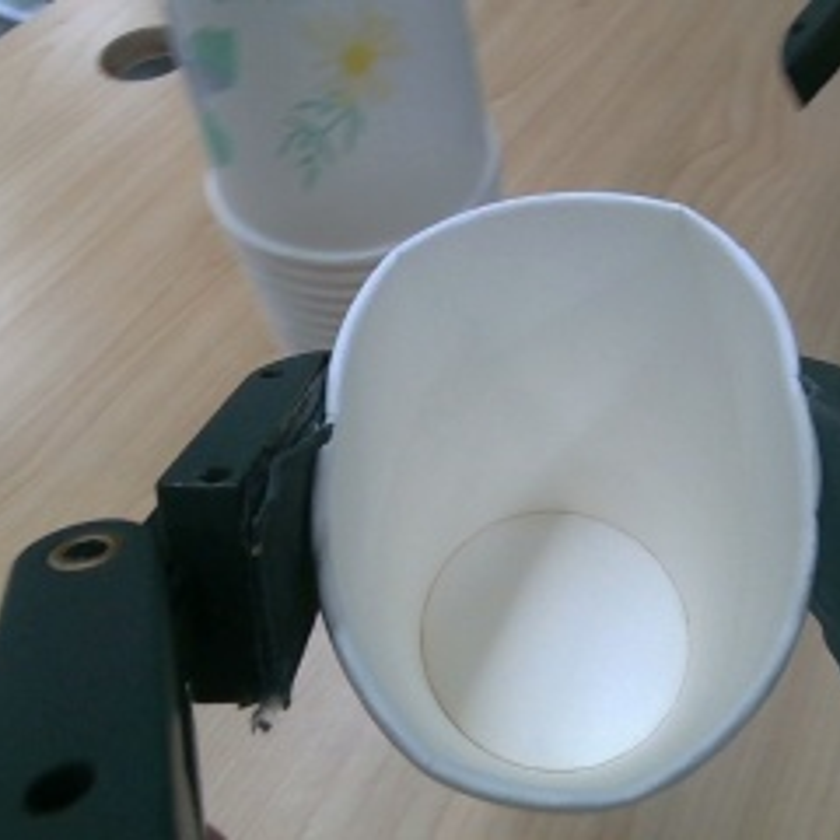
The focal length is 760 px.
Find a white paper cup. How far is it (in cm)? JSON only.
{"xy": [568, 498], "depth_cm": 14.7}
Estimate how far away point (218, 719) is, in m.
0.211
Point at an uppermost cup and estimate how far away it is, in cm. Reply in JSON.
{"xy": [341, 113], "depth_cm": 14.4}
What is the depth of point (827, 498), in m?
0.090
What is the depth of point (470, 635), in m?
0.132
